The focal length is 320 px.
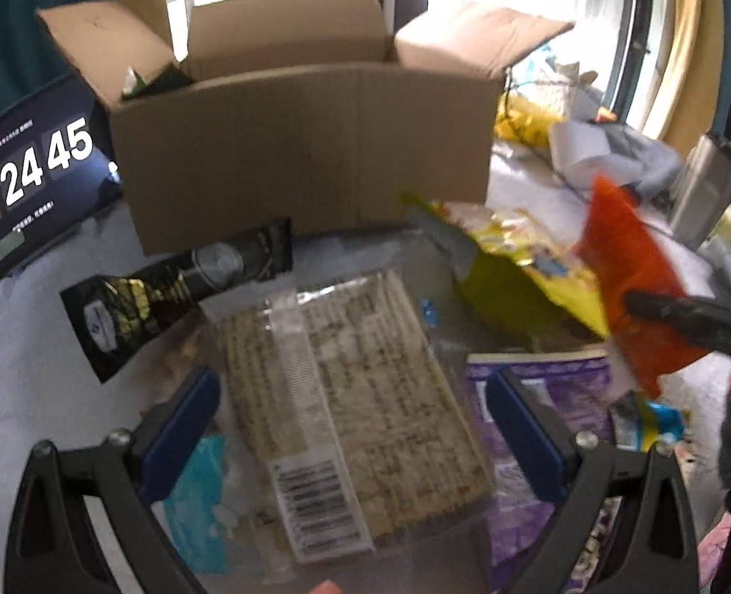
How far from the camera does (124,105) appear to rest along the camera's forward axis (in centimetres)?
12.4

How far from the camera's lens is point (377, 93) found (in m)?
0.165

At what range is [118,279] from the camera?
0.128 m

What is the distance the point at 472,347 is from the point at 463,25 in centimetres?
31.5

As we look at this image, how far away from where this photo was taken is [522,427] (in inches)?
3.25

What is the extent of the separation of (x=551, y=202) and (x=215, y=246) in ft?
1.063

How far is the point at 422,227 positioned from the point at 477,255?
0.039 m

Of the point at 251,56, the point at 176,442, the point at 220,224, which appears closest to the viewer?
the point at 176,442

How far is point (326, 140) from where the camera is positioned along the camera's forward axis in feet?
0.580

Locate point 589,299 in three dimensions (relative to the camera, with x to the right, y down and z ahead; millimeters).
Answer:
(90, 2, 107)

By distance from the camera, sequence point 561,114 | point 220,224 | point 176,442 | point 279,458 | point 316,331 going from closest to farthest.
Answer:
point 176,442 < point 279,458 < point 316,331 < point 220,224 < point 561,114

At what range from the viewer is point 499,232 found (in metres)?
0.141

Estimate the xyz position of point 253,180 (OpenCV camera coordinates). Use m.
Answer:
(-0.068, -0.071, 0.179)

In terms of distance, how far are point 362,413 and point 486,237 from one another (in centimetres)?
9.0

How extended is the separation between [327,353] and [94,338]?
124mm

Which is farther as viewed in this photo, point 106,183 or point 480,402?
point 106,183

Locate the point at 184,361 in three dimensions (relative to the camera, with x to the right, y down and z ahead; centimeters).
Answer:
(-8.9, 3.3, 14.0)

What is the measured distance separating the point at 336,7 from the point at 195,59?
0.645 feet

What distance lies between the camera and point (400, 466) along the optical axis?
9.6cm

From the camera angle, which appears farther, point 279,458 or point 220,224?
point 220,224

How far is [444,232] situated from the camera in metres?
0.150

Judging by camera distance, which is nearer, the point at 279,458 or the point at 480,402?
the point at 279,458

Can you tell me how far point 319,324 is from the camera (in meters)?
0.124
